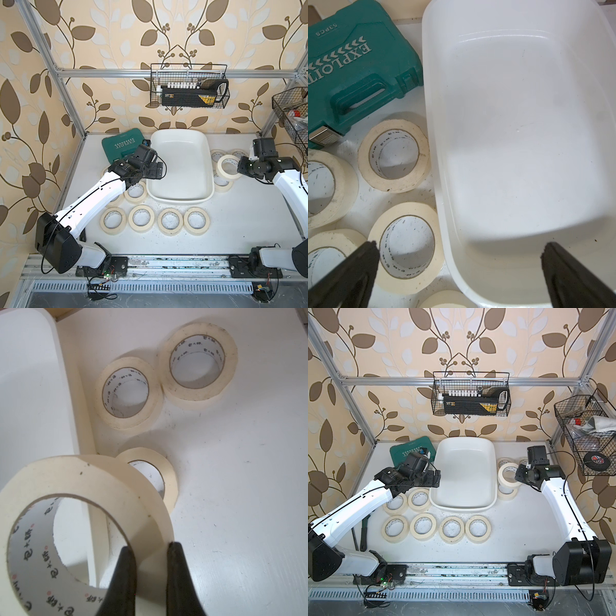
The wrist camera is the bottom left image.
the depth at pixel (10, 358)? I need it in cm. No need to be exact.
Approximately 32 cm.
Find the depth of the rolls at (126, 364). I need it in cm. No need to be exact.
That's 28 cm.
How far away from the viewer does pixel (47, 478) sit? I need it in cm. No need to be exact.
It's roughly 9 cm from the lens.
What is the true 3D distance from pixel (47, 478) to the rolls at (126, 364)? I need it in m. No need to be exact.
Best guess: 0.25 m.
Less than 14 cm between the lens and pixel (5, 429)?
no
